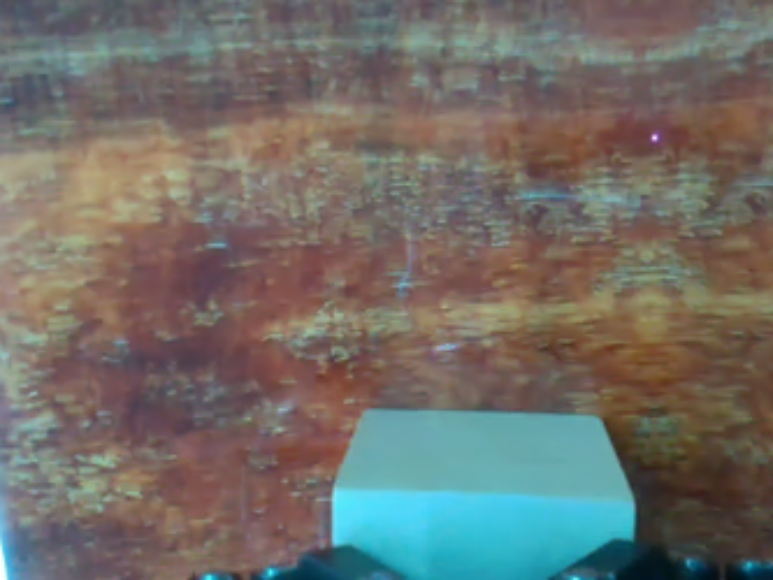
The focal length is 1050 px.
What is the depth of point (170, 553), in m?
0.26
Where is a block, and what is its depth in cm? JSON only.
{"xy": [509, 511], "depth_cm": 17.2}
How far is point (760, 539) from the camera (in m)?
0.26
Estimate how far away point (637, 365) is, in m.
0.26
